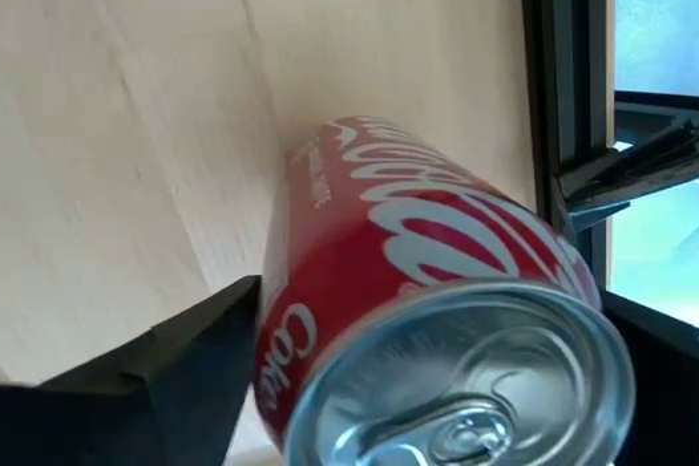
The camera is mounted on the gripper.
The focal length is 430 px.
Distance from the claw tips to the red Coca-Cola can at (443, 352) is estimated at 2 in.
